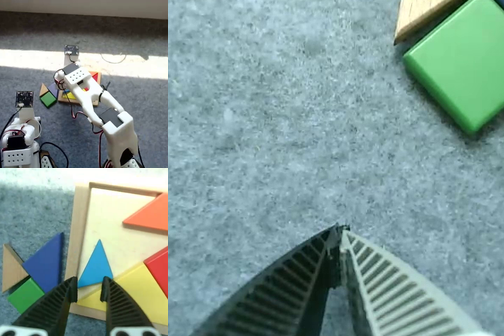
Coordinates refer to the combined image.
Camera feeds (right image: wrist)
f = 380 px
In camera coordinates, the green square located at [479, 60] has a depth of 13 cm.
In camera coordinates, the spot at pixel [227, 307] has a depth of 9 cm.
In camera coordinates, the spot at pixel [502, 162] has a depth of 13 cm.
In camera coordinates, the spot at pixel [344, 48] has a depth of 14 cm.
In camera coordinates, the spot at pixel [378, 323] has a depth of 8 cm.
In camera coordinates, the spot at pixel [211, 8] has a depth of 15 cm.
